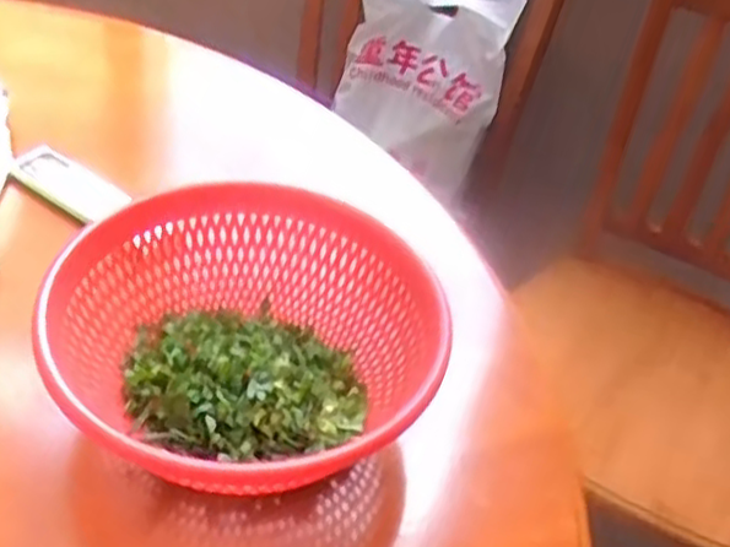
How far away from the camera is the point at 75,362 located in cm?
54.0

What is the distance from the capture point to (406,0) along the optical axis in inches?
48.28

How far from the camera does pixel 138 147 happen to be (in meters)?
1.61

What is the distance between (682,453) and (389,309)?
61.3cm

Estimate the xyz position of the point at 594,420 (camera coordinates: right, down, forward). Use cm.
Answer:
(27.8, 17.8, 102.9)

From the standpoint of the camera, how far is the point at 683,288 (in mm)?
1230

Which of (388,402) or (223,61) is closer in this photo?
(388,402)

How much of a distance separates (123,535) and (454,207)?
100.2cm

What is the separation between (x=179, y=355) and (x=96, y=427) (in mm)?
133

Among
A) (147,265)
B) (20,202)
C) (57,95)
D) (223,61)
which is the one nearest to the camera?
(147,265)

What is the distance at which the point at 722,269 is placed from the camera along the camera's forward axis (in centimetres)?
123.7

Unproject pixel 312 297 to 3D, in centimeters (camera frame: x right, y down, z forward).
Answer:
(-4.2, 1.9, 65.7)

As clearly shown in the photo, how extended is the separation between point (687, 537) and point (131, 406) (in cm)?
68.5

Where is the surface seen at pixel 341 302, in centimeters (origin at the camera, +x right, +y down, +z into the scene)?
(-1.8, 2.2, 64.4)

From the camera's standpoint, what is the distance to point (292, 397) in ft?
1.83

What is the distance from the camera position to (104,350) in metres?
0.57

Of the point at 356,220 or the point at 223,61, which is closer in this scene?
the point at 356,220

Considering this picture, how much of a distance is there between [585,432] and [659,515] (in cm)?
12.1

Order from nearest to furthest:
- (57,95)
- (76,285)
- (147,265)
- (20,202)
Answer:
(76,285), (147,265), (20,202), (57,95)

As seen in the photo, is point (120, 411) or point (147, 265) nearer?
point (120, 411)

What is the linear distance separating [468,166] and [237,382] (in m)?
0.86

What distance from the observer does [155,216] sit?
2.040 ft

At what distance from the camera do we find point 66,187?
0.75 meters
